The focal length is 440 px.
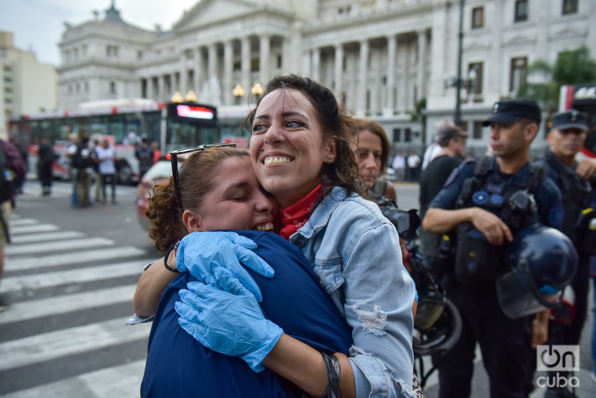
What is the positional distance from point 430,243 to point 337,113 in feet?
8.17

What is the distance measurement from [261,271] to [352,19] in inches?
2120

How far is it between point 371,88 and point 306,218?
54900 mm

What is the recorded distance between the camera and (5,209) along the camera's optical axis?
528 centimetres

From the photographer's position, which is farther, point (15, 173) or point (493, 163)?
point (15, 173)

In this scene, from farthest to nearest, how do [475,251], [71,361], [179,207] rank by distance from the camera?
1. [71,361]
2. [475,251]
3. [179,207]

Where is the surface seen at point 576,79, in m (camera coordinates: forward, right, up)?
(24.45, 15.42, 6.63)

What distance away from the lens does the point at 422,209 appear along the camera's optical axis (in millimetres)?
4590

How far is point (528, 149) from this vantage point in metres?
2.91

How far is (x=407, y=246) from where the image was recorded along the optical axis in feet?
8.16

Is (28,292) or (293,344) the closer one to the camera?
(293,344)

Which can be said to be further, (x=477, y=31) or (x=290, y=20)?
(x=290, y=20)

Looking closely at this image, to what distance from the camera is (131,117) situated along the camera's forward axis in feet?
67.6

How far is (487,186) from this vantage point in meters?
2.85

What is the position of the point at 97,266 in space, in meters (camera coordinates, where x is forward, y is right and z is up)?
(7.02, -3.20, -1.08)

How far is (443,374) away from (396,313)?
75.6 inches

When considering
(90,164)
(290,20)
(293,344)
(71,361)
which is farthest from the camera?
(290,20)

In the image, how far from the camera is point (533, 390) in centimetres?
325

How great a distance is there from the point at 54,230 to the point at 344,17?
158ft

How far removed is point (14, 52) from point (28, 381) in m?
67.1

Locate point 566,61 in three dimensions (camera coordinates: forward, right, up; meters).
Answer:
(24.47, 14.92, 7.63)

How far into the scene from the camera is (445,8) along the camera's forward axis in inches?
1574

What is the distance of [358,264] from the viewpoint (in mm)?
1379
